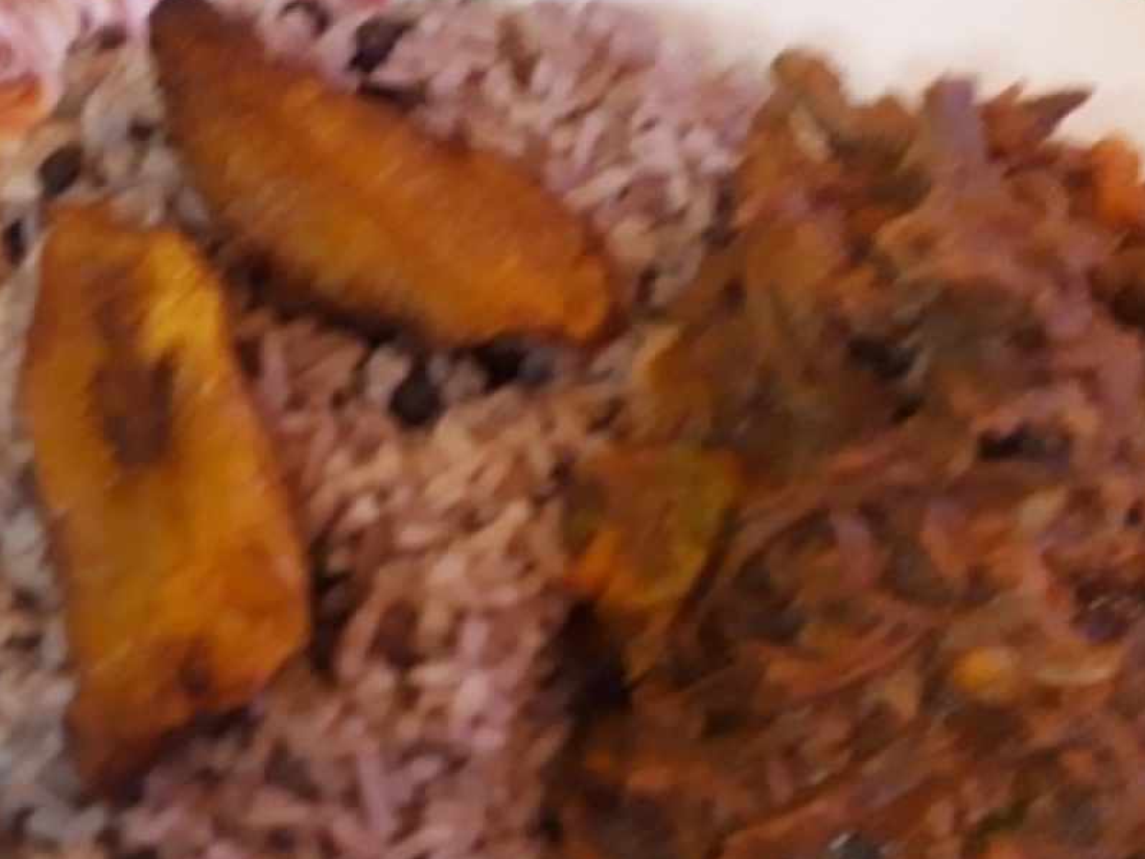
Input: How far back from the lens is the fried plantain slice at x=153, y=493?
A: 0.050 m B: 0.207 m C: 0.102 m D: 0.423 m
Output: D
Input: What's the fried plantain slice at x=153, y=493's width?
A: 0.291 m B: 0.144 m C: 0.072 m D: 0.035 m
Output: D
